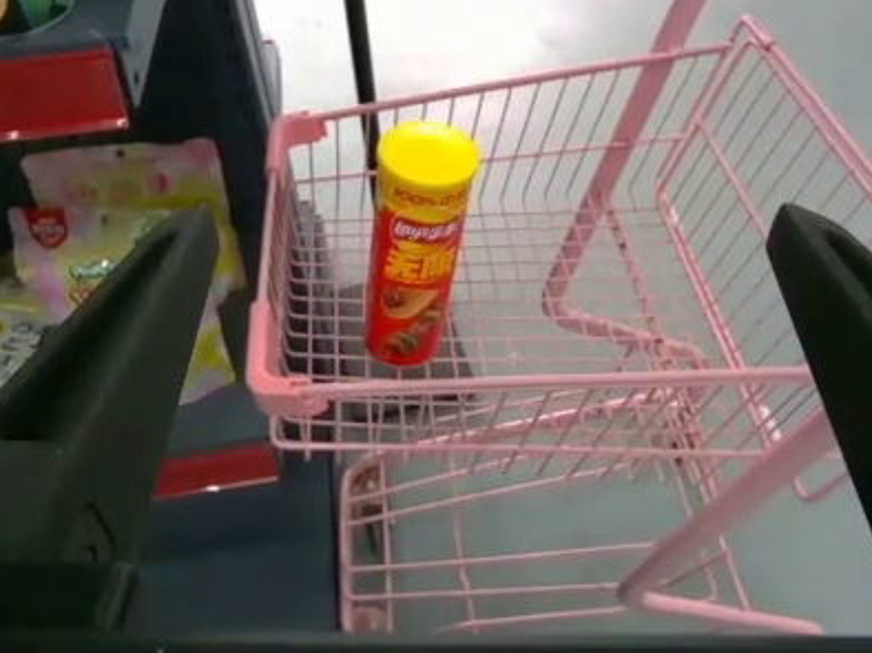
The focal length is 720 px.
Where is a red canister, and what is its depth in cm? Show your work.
Location: (419, 244)
Edge pixels: (375, 241), (461, 247)
Size in pixels = sqrt((461 - 375)**2 + (247 - 241)**2) = 86 px
Real size ~ 6.3 cm
Distance from the camera = focal length * real size / size in pixels = 720 * 6.3 / 86 = 52.7 cm
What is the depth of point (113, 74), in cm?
37.3
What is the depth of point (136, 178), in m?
0.671
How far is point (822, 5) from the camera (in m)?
2.297
